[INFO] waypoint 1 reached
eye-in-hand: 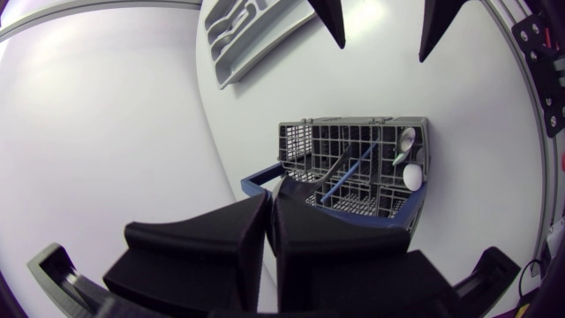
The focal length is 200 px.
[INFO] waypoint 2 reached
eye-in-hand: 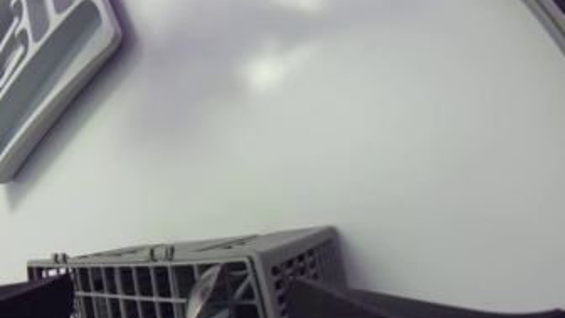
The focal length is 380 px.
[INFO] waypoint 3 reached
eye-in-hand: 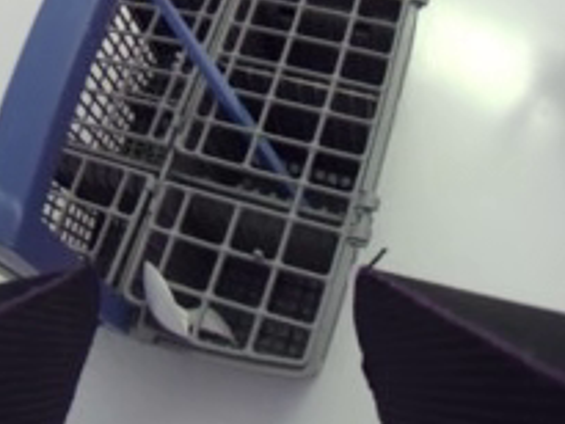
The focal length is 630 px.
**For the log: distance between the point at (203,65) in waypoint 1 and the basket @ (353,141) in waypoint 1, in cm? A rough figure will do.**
70 cm

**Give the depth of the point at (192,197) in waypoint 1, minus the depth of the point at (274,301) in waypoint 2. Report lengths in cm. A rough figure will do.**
51 cm

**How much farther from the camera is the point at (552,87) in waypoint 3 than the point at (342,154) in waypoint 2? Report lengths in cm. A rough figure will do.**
8 cm

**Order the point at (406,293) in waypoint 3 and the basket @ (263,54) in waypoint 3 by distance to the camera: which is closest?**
the point at (406,293) in waypoint 3

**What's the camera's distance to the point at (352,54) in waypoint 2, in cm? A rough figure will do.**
26 cm

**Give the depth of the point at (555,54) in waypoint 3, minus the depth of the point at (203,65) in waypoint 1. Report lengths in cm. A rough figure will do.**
-37 cm

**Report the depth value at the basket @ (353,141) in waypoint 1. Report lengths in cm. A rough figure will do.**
23 cm

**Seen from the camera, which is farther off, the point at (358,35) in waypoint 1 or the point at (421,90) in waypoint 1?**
the point at (358,35) in waypoint 1

